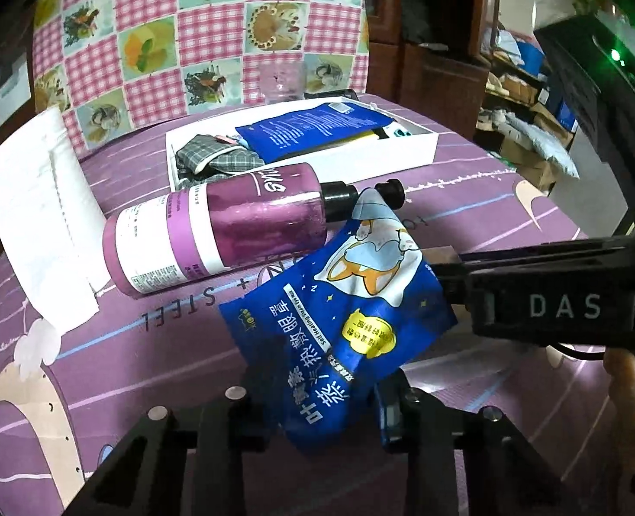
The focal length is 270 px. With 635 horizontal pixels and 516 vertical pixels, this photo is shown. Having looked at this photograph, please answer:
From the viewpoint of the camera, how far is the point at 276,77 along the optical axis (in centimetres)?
34.5

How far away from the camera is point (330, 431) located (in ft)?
0.295

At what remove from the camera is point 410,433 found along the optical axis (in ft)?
0.206

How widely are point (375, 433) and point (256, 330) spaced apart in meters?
0.078

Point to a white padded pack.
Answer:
(37,202)

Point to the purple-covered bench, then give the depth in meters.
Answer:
(513, 228), 0.202 meters

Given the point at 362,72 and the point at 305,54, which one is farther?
the point at 362,72

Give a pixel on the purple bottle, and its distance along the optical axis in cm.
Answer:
(219, 228), 12.9 cm

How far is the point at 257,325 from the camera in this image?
13.1 cm

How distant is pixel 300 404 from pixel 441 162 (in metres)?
0.303

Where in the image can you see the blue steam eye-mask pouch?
(340, 314)

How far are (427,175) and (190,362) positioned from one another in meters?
0.269

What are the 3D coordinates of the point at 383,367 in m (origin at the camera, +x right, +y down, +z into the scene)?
(0.025, 0.041, 0.091)

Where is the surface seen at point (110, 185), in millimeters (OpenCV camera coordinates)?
(-284, -105, 273)

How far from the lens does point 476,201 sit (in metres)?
0.229

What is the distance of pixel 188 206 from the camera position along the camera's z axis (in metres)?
0.126

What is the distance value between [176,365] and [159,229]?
2.85 inches

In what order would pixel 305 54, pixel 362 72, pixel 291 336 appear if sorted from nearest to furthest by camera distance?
pixel 291 336 < pixel 305 54 < pixel 362 72

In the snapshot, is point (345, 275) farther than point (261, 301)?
No

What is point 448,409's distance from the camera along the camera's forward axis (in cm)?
6.7

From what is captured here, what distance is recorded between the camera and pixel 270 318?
0.131 m
